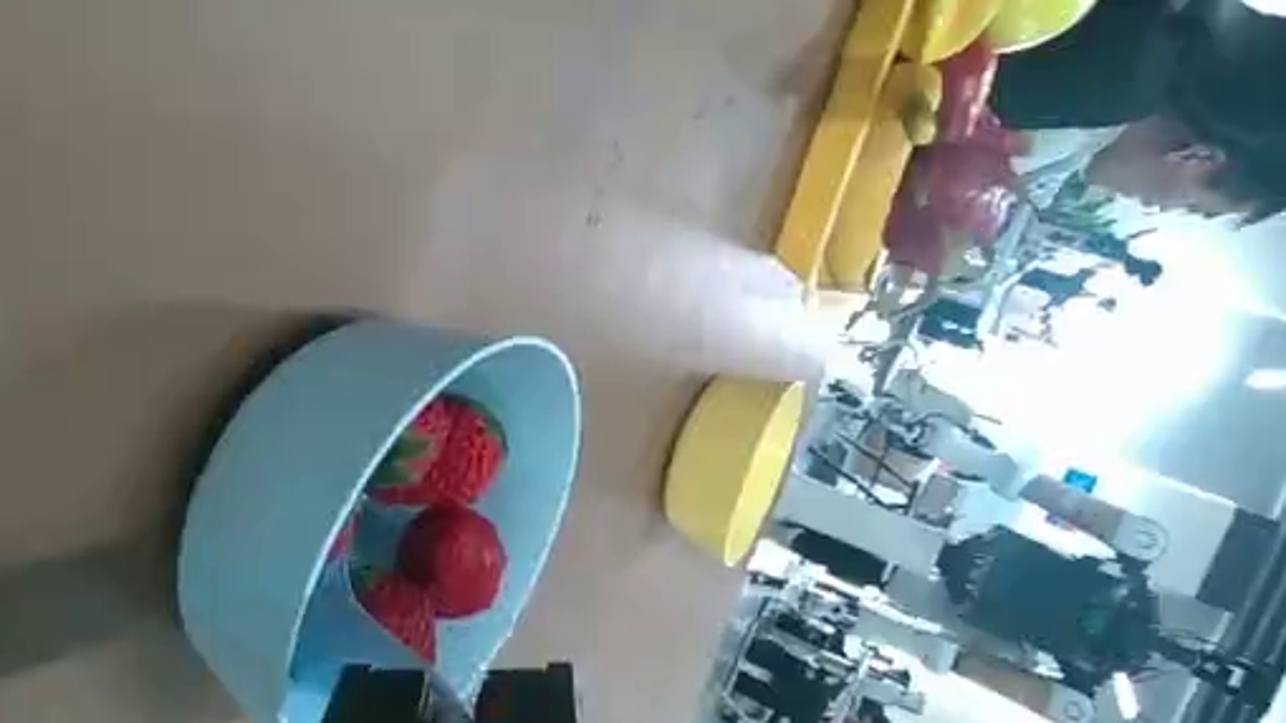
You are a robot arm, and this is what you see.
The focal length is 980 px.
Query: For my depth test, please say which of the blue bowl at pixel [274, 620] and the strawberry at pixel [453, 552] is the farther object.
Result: The strawberry
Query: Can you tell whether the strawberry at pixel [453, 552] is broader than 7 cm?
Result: No
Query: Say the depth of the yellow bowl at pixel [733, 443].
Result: Approx. 53.6 cm
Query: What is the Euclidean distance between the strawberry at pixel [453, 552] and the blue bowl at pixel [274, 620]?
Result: Approx. 6.5 cm
